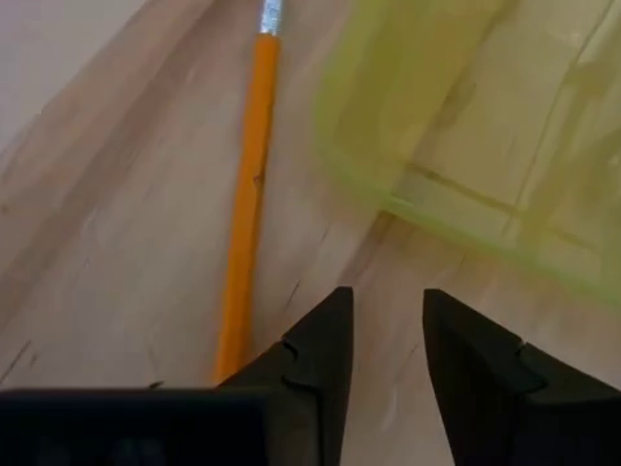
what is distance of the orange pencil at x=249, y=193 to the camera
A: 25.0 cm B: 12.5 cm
B: 12.5 cm
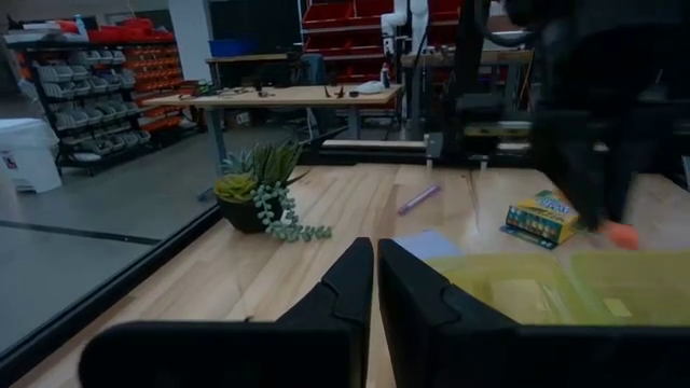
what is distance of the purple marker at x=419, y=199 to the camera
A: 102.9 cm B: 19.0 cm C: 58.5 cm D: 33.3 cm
C: 58.5 cm
